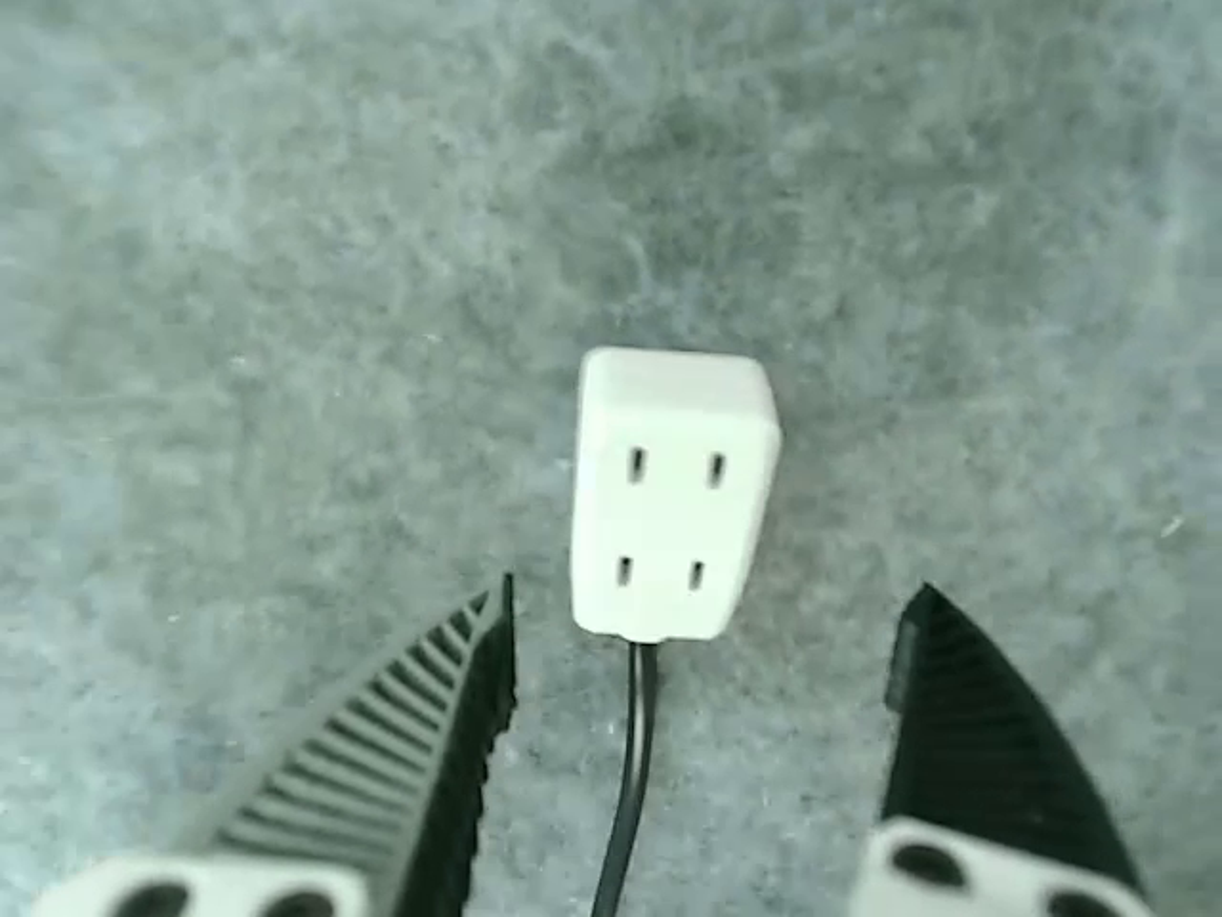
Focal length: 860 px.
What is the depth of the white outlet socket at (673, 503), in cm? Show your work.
True size ≈ 4.9 cm
Endpoints: (666, 638), (683, 352)
Apparent size = √((683 − 666)² + (638 − 352)²) = 287 px
Distance from the camera = focal length × true size / apparent size = 860 × 4.9 / 287 = 14.7 cm
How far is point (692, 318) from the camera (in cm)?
14.6
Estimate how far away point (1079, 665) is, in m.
0.18
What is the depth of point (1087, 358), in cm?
15.2
